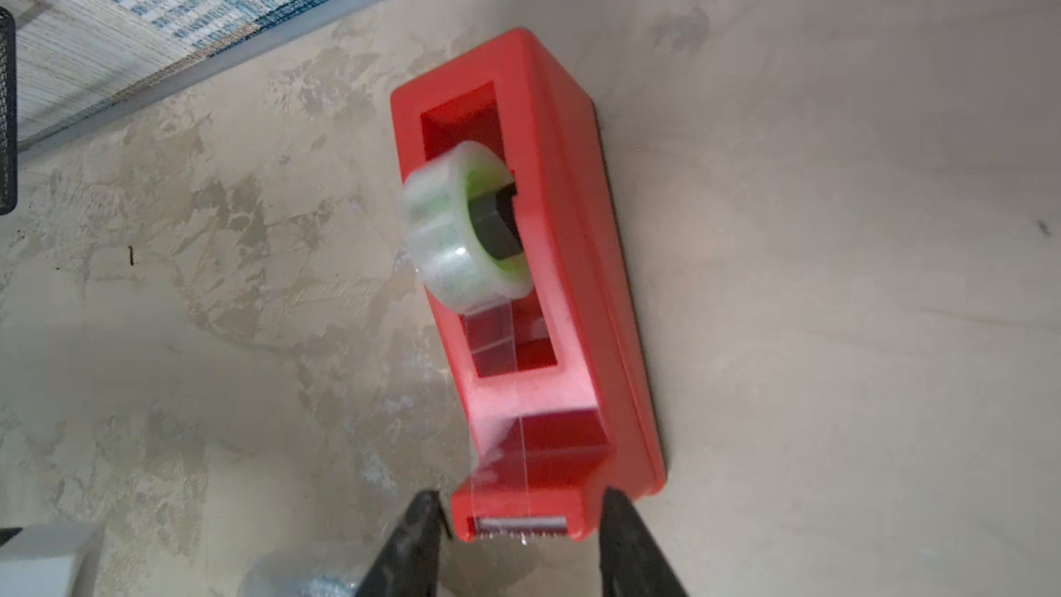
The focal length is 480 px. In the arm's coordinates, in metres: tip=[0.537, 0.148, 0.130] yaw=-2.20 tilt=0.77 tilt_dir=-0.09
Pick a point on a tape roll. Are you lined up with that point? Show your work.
Tape roll: at (467, 229)
Going straight down, the gripper lands at: (611, 462)
Gap right in the image: about -0.031 m
Gap up in the image: about 0.064 m
Image right, in the arm's axes = (cos(yaw), sin(yaw)) = (cos(-2.20), sin(-2.20)) = (-0.589, -0.808)
Image up, in the arm's axes = (-sin(yaw), cos(yaw)) = (0.808, -0.589)
Move = gap right * image right + gap up * image up = -0.031 * (-0.589, -0.808) + 0.064 * (0.808, -0.589) = (0.070, -0.013) m
New position = tip + move = (0.537, 0.148) + (0.070, -0.013) = (0.607, 0.135) m
Length of the move = sqrt(0.070^2 + (-0.013)^2) = 0.071 m
Lined up (within 0.02 m)? 0.071 >= 0.02, so no
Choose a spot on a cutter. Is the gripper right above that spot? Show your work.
Cutter: at (521, 523)
Going straight down, the gripper lands at: (611, 462)
Gap right in the image: about -0.021 m
Gap up in the image: about -0.014 m
Image right, in the arm's axes = (cos(yaw), sin(yaw)) = (cos(-2.20), sin(-2.20)) = (-0.589, -0.808)
Image up, in the arm's axes = (-sin(yaw), cos(yaw)) = (0.808, -0.589)
Move = gap right * image right + gap up * image up = -0.021 * (-0.589, -0.808) + (-0.014) * (0.808, -0.589) = (0.001, 0.025) m
New position = tip + move = (0.537, 0.148) + (0.001, 0.025) = (0.538, 0.173) m
Length of the move = sqrt(0.001^2 + 0.025^2) = 0.025 m
Lined up (within 0.02 m)? 0.025 >= 0.02, so no
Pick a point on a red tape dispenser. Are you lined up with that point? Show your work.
Red tape dispenser: at (541, 286)
Going straight down, the gripper lands at: (611, 462)
Gap right in the image: about -0.015 m
Gap up in the image: about 0.050 m
Image right, in the arm's axes = (cos(yaw), sin(yaw)) = (cos(-2.20), sin(-2.20)) = (-0.589, -0.808)
Image up, in the arm's axes = (-sin(yaw), cos(yaw)) = (0.808, -0.589)
Move = gap right * image right + gap up * image up = -0.015 * (-0.589, -0.808) + 0.050 * (0.808, -0.589) = (0.049, -0.017) m
New position = tip + move = (0.537, 0.148) + (0.049, -0.017) = (0.586, 0.131) m
Length of the move = sqrt(0.049^2 + (-0.017)^2) = 0.052 m
Lined up (within 0.02 m)? 0.052 >= 0.02, so no
